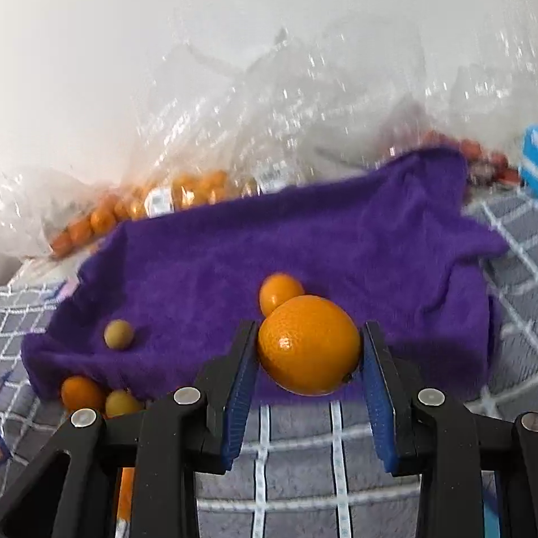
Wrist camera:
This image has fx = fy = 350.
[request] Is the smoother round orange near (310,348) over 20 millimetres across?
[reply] yes
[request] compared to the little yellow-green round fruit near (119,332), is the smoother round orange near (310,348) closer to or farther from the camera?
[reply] closer
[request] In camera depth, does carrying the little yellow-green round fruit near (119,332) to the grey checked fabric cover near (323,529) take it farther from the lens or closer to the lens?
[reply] closer
